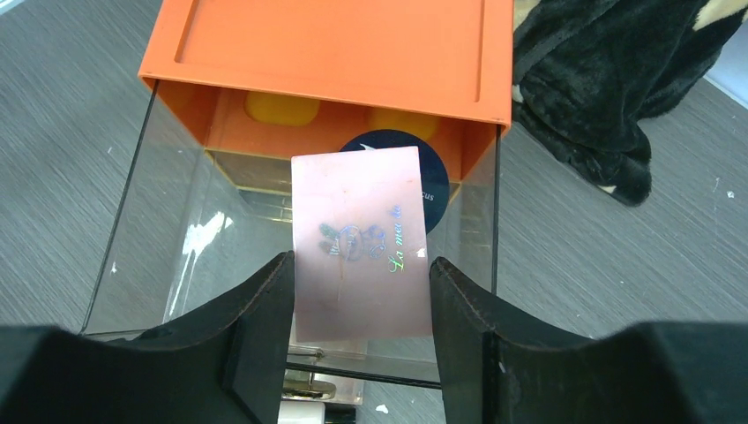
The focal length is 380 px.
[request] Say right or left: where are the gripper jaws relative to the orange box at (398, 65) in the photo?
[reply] Left.
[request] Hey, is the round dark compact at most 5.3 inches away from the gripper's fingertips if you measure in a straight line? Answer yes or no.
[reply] Yes.
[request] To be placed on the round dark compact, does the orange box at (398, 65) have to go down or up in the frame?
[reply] Down.
